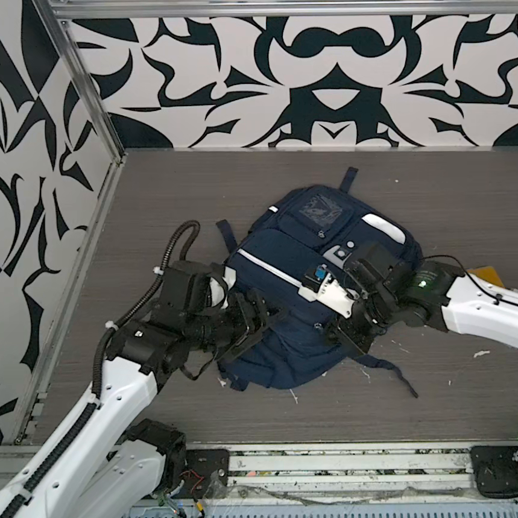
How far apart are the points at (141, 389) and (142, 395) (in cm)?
0.7
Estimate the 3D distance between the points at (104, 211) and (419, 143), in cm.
87.0
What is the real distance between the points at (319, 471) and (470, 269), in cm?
50.3
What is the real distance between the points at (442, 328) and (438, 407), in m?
0.327
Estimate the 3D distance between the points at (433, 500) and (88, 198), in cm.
100.5
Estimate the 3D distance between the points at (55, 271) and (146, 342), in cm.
58.2
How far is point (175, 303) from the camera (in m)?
0.612
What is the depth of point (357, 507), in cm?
72.6
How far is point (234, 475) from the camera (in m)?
0.762
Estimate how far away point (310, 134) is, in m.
1.255
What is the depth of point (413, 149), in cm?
128.9
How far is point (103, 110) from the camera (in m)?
1.170
